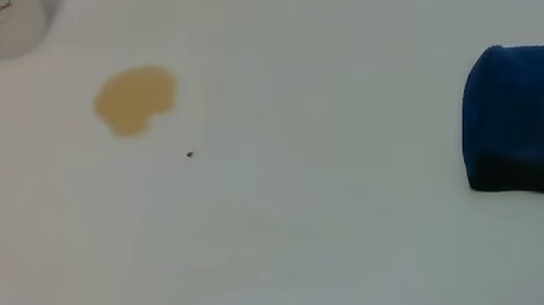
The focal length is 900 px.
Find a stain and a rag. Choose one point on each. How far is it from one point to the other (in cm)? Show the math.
Stain: at (137, 102), depth ≈ 62.3 cm
Rag: at (543, 120), depth ≈ 60.8 cm
Offset in the image plane ≈ 27.8 cm
Depth offset = 62.3 − 60.8 = 1.5 cm
Straight-line distance = √(offset in the image plane² + depth offset²) = √(27.8² + 1.5²) = 27.8 cm
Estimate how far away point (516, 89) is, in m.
0.621
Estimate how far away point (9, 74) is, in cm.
63.5
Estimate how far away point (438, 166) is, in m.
0.596
